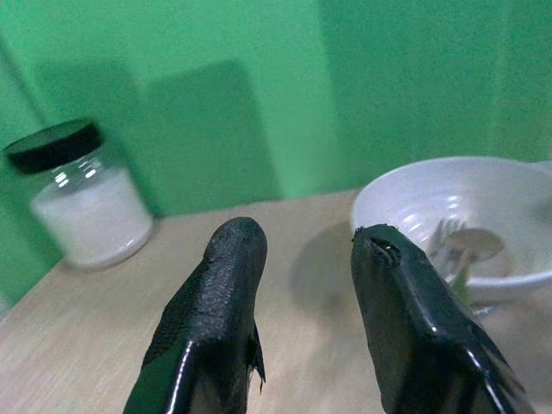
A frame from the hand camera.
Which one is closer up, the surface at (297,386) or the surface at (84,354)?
The surface at (297,386).
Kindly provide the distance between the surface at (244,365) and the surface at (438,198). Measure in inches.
11.2 inches.
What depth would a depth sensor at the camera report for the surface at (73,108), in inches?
15.7 inches.
